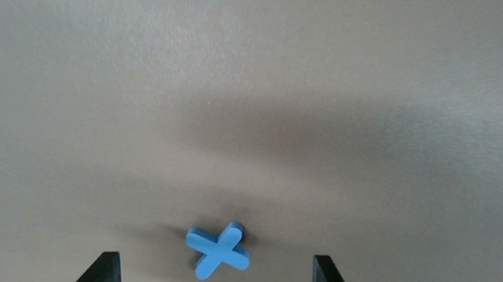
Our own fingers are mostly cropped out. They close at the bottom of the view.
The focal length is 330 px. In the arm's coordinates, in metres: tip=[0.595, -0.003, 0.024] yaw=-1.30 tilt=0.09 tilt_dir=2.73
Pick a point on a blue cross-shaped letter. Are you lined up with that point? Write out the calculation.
Blue cross-shaped letter: at (219, 250)
Where the gripper would land: (221, 251)
Error right in the image ≈ -0.001 m
Error up in the image ≈ 0.000 m
Image right, in the arm's axes = (cos(yaw), sin(yaw)) = (cos(-1.30), sin(-1.30)) = (0.267, -0.964)
Image up, in the arm's axes = (-sin(yaw), cos(yaw)) = (0.964, 0.267)
Move = error right × image right + error up × image up = -0.001 × (0.267, -0.964) + 0.000 × (0.964, 0.267) = (0.000, 0.001) m
Target = tip + move = (0.595, -0.003) + (0.000, 0.001) = (0.595, -0.002) m
Distance to move = √(0.000² + 0.001²) = 0.001 m
Lined up (within 0.02 m)? 0.001 < 0.02, so yes
